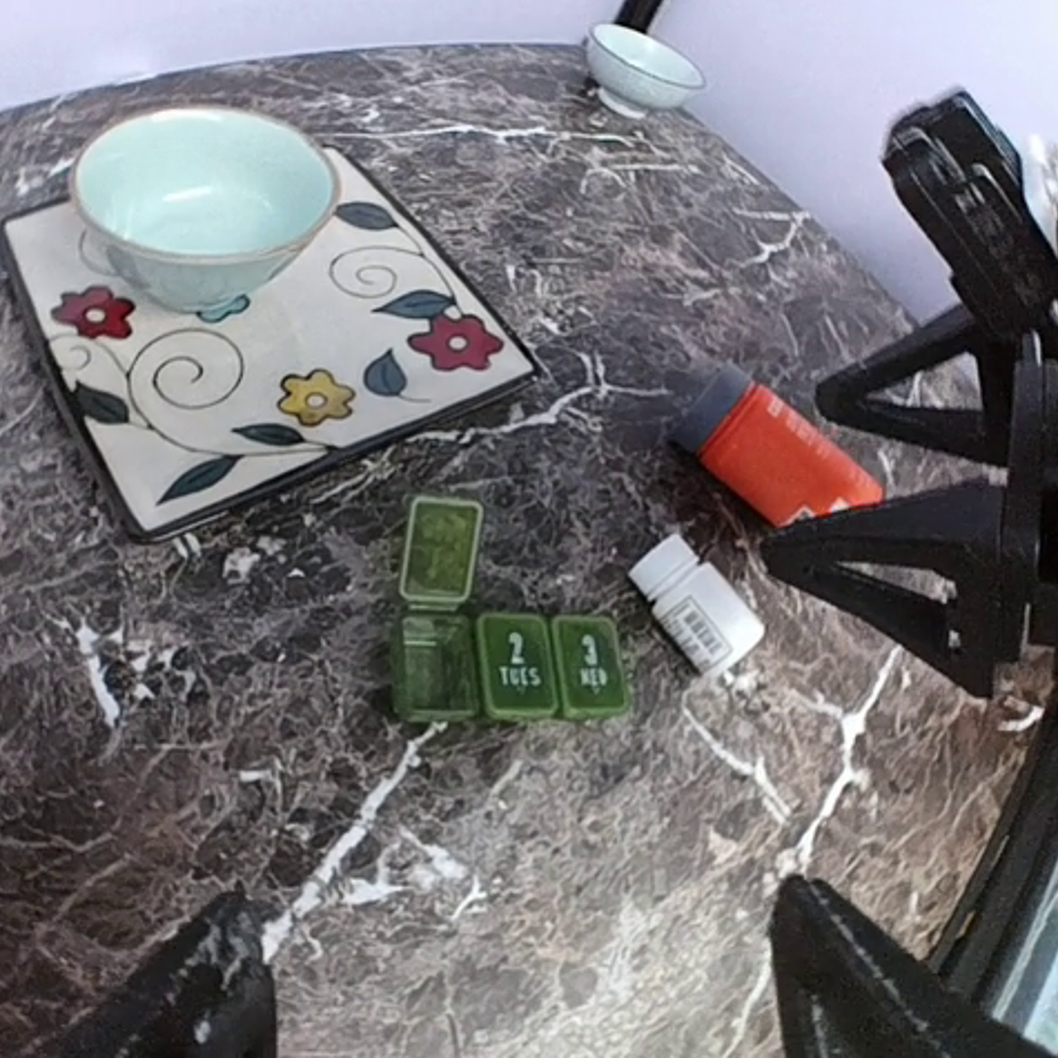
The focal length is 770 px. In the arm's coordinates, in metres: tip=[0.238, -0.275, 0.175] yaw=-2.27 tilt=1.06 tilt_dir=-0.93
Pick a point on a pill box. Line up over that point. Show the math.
Pill box: pixel (508, 664)
Spot straight below the gripper: (341, 957)
Gap right in the image ≈ 0.049 m
Gap up in the image ≈ 0.104 m
Image right, in the arm's axes = (cos(yaw), sin(yaw)) = (cos(-2.27), sin(-2.27)) = (-0.644, -0.765)
Image up, in the arm's axes = (-sin(yaw), cos(yaw)) = (0.765, -0.644)
Move = gap right * image right + gap up * image up = 0.049 * (-0.644, -0.765) + 0.104 * (0.765, -0.644) = (0.048, -0.104) m
Goal = tip + move = (0.238, -0.275) + (0.048, -0.104) = (0.286, -0.379) m
Distance to move = sqrt(0.048^2 + (-0.104)^2) = 0.115 m
Lined up before moving (within 0.02 m)? 0.115 >= 0.02, so no
